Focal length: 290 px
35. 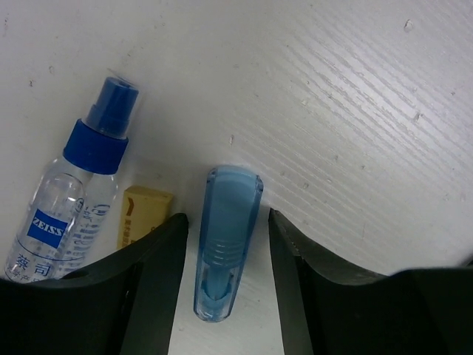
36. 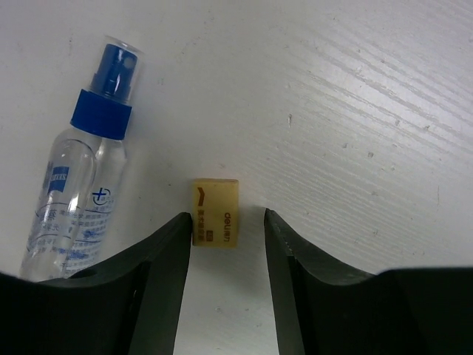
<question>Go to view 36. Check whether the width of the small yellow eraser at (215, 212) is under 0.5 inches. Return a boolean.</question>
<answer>false</answer>
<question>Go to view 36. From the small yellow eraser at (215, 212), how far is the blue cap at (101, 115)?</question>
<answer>My estimate is 2.7 inches.</answer>
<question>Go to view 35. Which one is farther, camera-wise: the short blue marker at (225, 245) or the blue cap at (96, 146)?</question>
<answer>The short blue marker.</answer>
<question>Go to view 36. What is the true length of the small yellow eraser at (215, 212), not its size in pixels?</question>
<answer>About 1.3 inches.</answer>
